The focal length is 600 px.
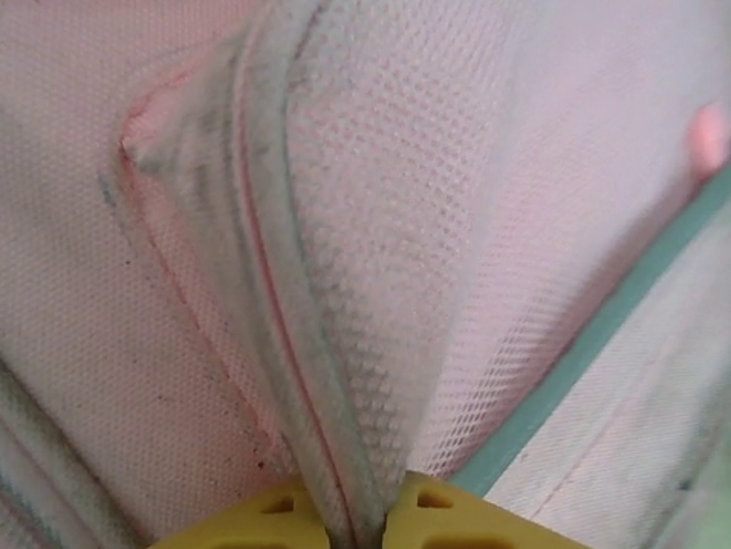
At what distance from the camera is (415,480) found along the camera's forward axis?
0.086 meters

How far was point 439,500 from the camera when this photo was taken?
0.264 feet

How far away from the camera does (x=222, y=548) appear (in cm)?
7.0

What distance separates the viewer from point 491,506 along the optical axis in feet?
0.258

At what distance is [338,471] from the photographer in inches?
2.92

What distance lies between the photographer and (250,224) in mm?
72

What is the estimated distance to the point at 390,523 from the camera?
74 mm

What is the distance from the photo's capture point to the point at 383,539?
0.234 feet

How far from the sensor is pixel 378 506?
0.249ft
